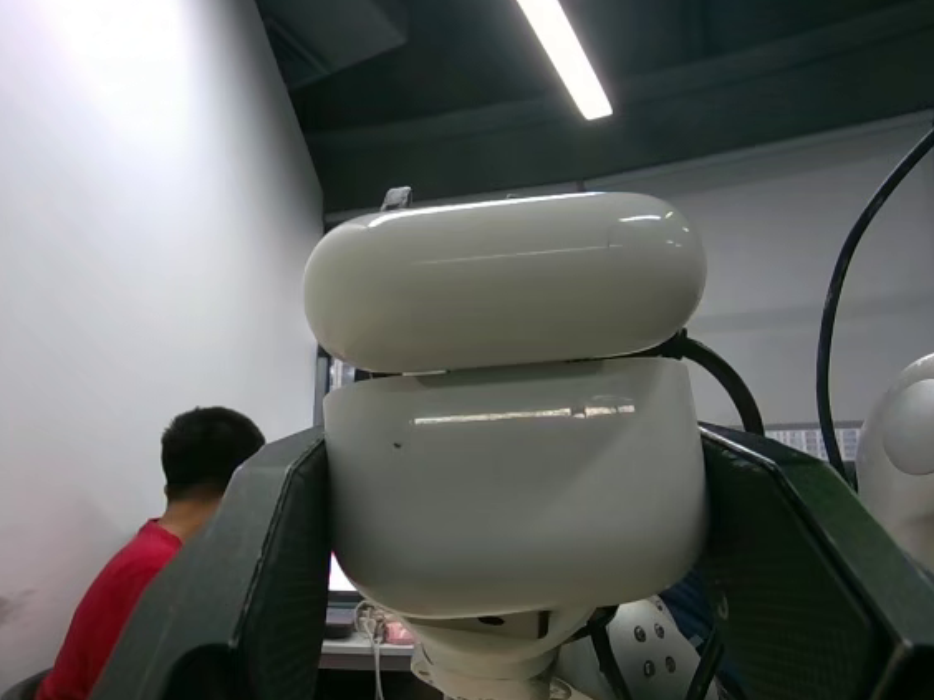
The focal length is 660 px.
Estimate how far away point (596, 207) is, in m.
0.082
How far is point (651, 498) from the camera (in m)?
0.084
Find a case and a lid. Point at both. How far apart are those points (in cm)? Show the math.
Case: at (507, 474), depth ≈ 8.7 cm
Lid: at (504, 278), depth ≈ 8.1 cm
Offset across the image ≈ 2.5 cm
Depth offset = 8.7 - 8.1 = 0.6 cm
Distance = √(offset across the image² + depth offset²) = √(2.5² + 0.6²) = 2.6 cm
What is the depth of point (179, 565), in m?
0.066
